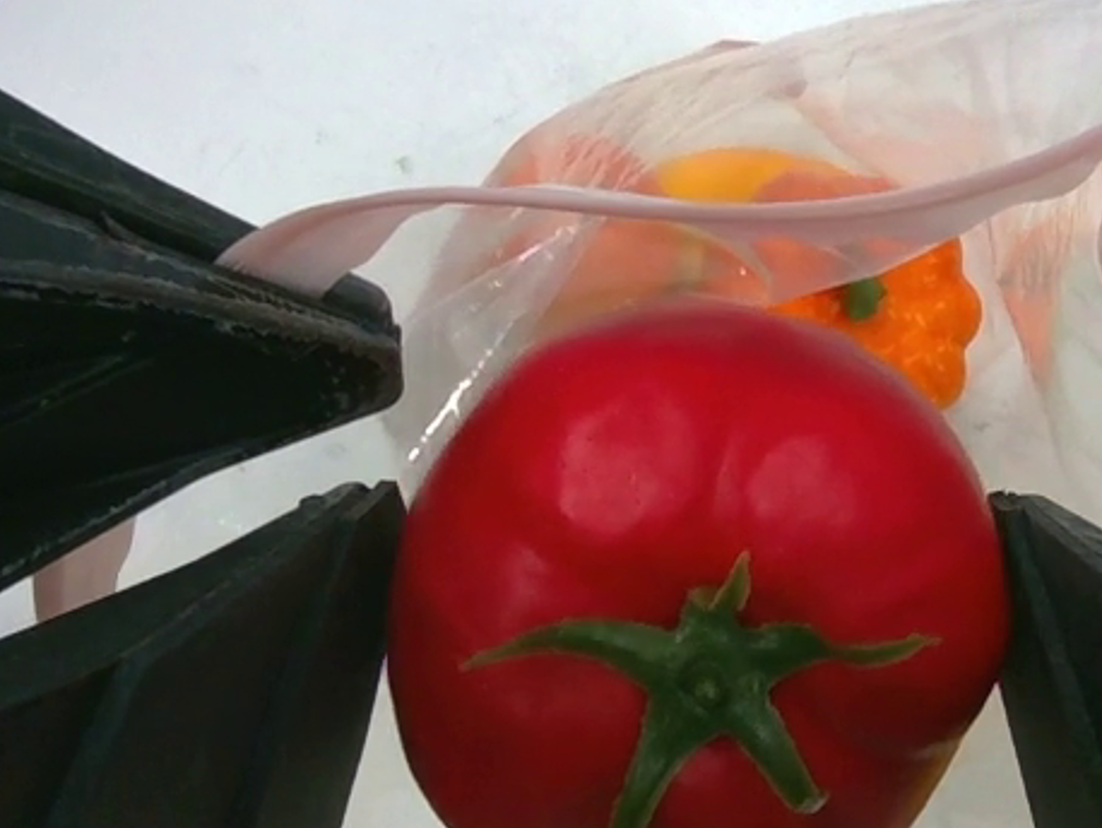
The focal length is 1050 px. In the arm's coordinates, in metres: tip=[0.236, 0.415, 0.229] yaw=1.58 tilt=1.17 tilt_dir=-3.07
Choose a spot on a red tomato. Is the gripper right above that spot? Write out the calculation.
Red tomato: pixel (696, 607)
Where the gripper would land: (685, 506)
Error right in the picture ≈ 0.008 m
Error up in the picture ≈ -0.018 m
Picture right, in the arm's axes = (cos(yaw), sin(yaw)) = (cos(1.58), sin(1.58)) = (-0.009, 1.000)
Picture up, in the arm's axes = (-sin(yaw), cos(yaw)) = (-1.000, -0.009)
Move = error right * picture right + error up * picture up = 0.008 * (-0.009, 1.000) + (-0.018) * (-1.000, -0.009) = (0.018, 0.008) m
Target = tip + move = (0.236, 0.415) + (0.018, 0.008) = (0.254, 0.423) m
Distance to move = sqrt(0.018^2 + 0.008^2) = 0.01970 m
Lined up (within 0.02 m)? 0.01970 < 0.02, so yes
